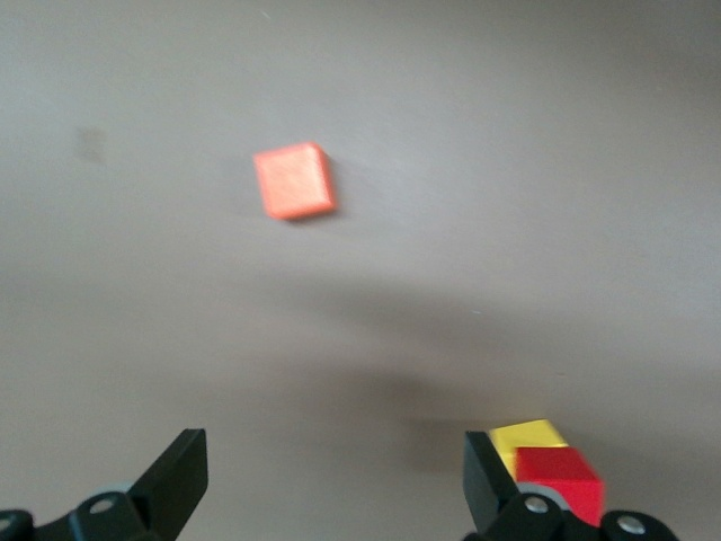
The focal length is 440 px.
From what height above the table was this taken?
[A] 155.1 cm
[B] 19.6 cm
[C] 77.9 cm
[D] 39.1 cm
D

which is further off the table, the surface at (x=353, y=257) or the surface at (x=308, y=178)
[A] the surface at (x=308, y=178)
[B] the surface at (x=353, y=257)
A

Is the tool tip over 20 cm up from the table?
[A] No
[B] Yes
B

